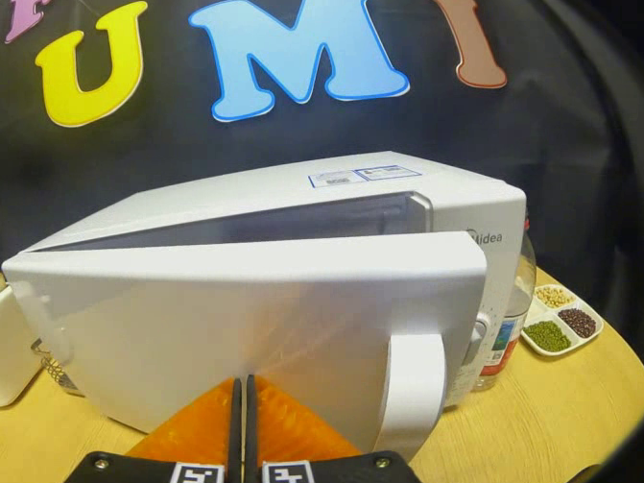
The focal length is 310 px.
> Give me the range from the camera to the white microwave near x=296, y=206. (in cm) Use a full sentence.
As far as I can tell, the white microwave near x=296, y=206 is 17.8 centimeters from the camera.
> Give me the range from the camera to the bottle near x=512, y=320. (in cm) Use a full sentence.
As far as I can tell, the bottle near x=512, y=320 is 23.2 centimeters from the camera.
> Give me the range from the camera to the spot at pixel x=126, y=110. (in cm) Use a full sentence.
As far as I can tell, the spot at pixel x=126, y=110 is 45.9 centimeters from the camera.
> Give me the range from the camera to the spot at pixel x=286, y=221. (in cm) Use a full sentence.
As far as I can tell, the spot at pixel x=286, y=221 is 18.1 centimeters from the camera.
